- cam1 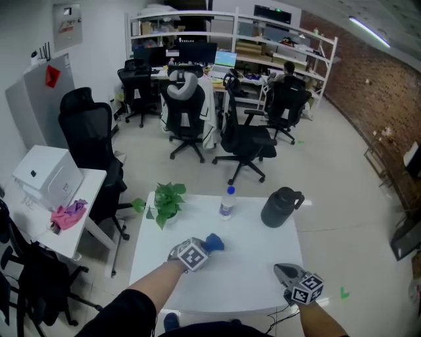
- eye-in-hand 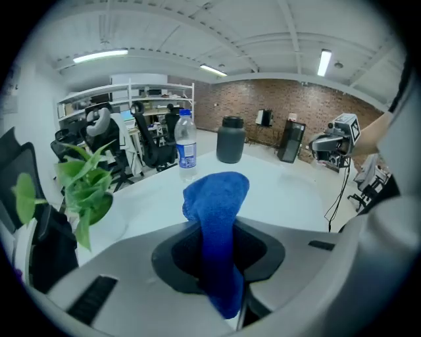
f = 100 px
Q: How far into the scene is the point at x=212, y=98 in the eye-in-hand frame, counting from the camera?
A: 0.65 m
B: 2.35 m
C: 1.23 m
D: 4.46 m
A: D: 4.46 m
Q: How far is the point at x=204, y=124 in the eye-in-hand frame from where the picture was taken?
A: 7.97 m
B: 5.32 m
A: B: 5.32 m
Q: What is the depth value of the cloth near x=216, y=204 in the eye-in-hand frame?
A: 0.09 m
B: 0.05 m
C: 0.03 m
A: A: 0.09 m
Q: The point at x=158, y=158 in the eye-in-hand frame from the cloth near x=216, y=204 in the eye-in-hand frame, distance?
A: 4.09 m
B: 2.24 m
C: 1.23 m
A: C: 1.23 m
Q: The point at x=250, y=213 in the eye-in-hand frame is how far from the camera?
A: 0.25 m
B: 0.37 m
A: A: 0.25 m
